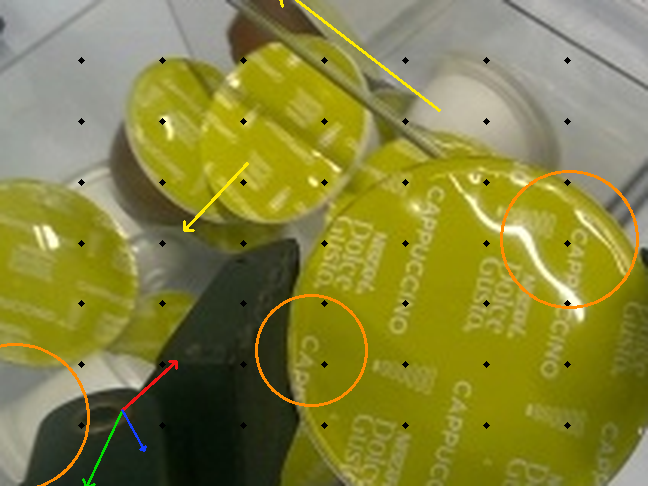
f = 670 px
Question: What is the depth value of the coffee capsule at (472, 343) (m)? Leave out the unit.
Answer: 0.083

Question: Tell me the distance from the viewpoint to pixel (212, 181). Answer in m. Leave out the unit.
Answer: 0.194

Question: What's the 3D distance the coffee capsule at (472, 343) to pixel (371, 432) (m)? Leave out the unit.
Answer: 0.017

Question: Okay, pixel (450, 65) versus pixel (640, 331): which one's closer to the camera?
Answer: pixel (640, 331)

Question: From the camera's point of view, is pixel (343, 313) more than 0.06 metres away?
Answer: Yes

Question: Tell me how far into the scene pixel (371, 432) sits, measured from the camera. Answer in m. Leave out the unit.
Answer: 0.083

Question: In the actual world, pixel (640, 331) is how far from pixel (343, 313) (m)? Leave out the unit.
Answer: 0.039

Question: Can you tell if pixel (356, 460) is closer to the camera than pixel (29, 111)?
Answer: Yes

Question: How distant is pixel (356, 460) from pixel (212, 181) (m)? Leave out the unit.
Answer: 0.125

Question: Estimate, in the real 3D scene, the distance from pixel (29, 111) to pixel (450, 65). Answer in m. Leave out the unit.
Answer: 0.120

